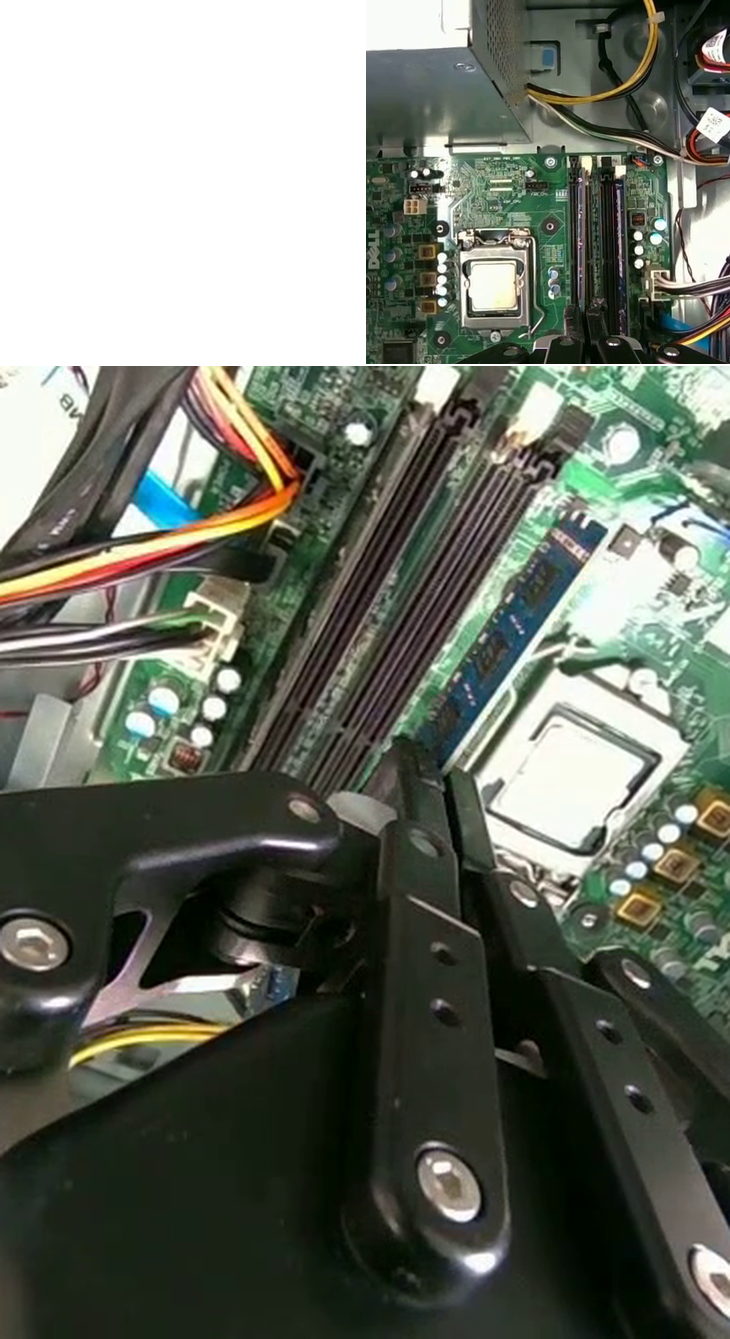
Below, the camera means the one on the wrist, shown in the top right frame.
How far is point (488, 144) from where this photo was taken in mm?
236

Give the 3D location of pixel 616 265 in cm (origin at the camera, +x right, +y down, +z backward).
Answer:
(4.3, 5.3, -20.8)

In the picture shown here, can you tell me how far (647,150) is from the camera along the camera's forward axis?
0.731 feet

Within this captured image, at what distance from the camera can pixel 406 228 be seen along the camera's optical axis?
231 mm

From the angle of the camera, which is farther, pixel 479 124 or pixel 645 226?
pixel 645 226

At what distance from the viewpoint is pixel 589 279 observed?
0.213m

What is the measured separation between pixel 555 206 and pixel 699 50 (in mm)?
128

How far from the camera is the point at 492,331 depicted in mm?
220

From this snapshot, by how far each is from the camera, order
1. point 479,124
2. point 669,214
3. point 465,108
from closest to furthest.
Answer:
point 465,108 < point 479,124 < point 669,214

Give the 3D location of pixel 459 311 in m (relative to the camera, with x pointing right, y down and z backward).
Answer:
(-0.059, 0.086, -0.223)

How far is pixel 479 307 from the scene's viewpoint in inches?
8.65

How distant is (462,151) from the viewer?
237 mm

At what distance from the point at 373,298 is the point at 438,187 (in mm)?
88

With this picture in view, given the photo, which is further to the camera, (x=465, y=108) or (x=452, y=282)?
(x=452, y=282)

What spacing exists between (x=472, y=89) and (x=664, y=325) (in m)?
0.166

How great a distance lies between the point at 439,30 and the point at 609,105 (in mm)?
167

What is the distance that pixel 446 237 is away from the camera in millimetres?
229

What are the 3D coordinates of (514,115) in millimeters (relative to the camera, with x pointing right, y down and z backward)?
(-16, -32, -163)

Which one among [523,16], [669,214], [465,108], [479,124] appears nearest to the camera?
[465,108]

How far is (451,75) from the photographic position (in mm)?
109

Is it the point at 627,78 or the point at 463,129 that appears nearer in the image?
the point at 463,129

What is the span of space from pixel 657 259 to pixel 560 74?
0.146 metres
